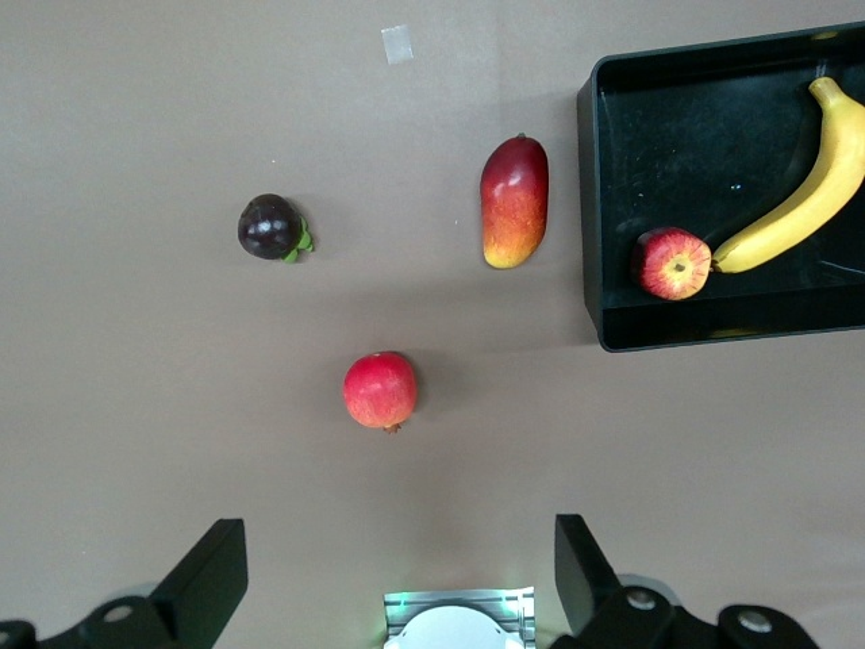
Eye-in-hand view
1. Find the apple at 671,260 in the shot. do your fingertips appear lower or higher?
The fingertips are lower in the shot.
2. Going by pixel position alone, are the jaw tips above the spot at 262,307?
No.
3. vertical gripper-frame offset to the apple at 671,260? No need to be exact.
Approximately 98 millimetres up.
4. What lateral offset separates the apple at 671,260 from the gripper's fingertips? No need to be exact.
I'd say 223 millimetres right.
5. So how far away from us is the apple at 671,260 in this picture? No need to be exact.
About 476 millimetres from the camera.
